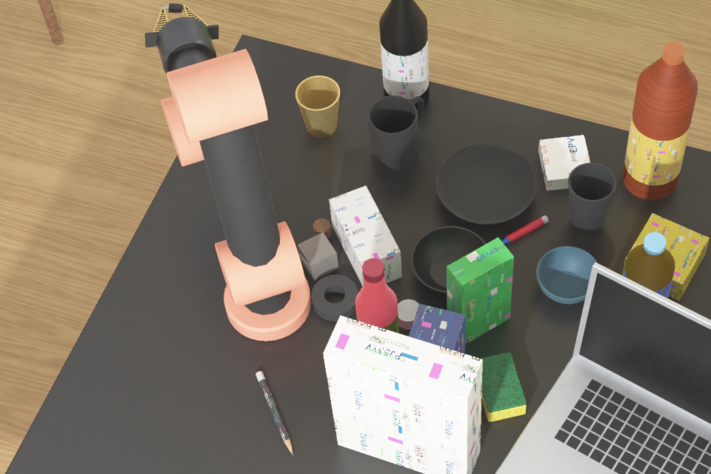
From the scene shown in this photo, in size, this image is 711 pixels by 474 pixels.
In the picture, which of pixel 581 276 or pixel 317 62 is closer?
pixel 581 276

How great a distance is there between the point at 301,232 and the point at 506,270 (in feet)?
1.269

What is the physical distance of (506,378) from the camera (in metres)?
2.093

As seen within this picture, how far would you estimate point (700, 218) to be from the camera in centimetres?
226.8

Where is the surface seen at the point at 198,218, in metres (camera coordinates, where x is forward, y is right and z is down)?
(2.325, -0.253, -0.029)

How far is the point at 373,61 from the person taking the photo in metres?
3.358

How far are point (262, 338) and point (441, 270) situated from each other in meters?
0.298

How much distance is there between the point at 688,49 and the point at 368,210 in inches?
54.47

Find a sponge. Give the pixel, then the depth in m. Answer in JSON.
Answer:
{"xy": [501, 388], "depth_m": 2.085}

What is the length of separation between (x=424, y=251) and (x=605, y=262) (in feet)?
0.921

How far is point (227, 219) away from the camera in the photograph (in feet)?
6.654

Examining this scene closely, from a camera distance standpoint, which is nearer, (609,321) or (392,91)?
(609,321)

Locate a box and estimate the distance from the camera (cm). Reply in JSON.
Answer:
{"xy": [364, 232], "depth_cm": 220.1}

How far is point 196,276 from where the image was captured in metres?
2.265

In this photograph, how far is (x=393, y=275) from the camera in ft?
7.308

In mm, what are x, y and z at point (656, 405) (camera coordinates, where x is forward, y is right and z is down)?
(2082, 434, 243)

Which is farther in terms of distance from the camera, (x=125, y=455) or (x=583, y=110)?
(x=583, y=110)

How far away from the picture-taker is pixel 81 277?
3.078 metres

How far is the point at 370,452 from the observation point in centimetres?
206.7
